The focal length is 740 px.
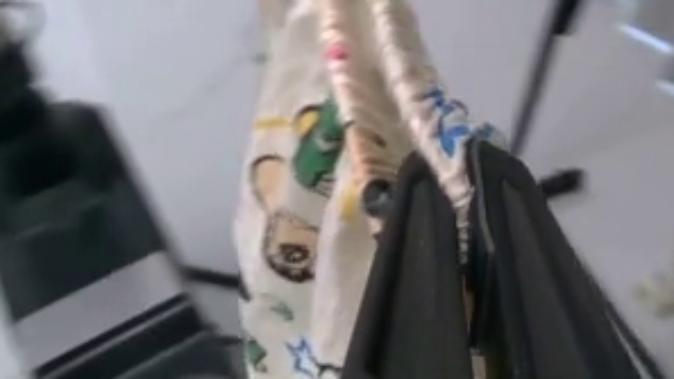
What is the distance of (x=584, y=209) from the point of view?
1424 millimetres

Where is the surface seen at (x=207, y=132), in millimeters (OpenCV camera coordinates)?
(-259, -115, 1494)

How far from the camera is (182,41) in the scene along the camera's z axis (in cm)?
163.0

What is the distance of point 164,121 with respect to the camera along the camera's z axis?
1504 mm

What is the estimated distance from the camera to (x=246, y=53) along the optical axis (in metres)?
1.62

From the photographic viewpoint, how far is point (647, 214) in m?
1.42

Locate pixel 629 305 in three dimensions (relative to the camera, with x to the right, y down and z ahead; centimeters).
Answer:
(52.4, 20.8, 129.6)

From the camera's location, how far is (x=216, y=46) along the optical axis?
1.63m

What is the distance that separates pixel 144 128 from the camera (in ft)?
4.90

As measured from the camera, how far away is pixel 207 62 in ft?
5.25

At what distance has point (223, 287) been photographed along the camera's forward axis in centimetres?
128.8
